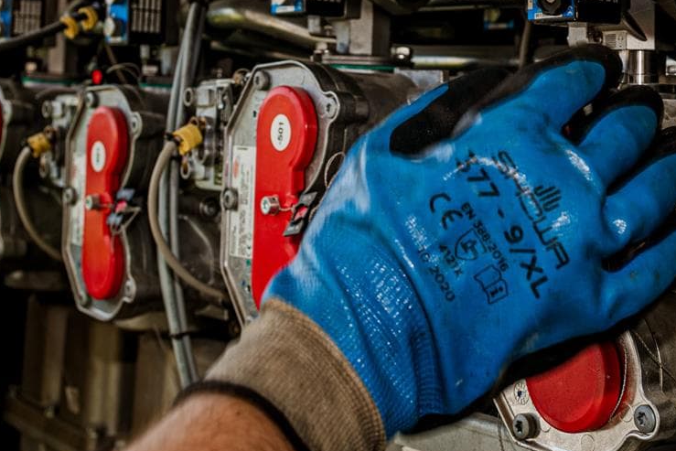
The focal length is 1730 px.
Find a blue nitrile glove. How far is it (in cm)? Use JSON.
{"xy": [469, 253], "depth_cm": 83.0}
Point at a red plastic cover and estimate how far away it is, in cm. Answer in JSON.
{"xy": [279, 178], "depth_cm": 112.5}
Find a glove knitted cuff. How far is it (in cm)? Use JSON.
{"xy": [305, 394], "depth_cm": 79.0}
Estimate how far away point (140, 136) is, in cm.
144.7
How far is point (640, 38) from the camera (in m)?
1.01
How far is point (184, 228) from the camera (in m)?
1.37
